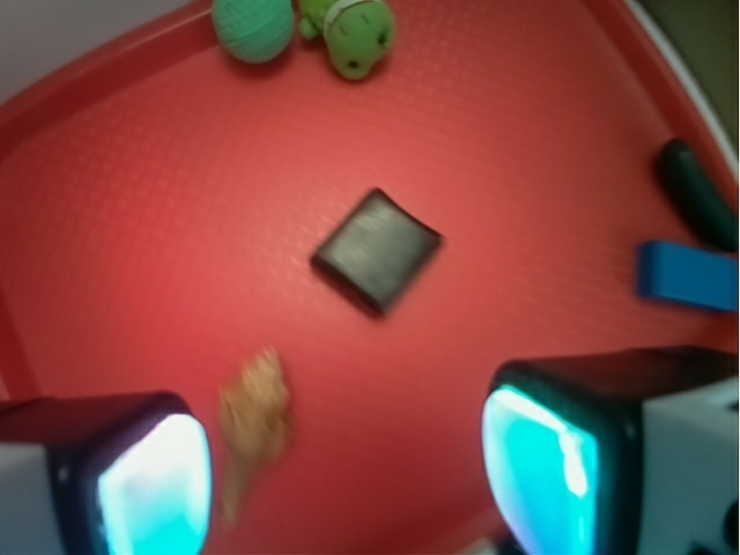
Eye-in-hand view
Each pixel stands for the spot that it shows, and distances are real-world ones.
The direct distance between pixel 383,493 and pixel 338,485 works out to 22 mm.
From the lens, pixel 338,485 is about 178 mm away.
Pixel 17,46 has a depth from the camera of 167 mm.
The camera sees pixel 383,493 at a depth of 179 mm.
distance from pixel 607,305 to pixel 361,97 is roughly 169 mm
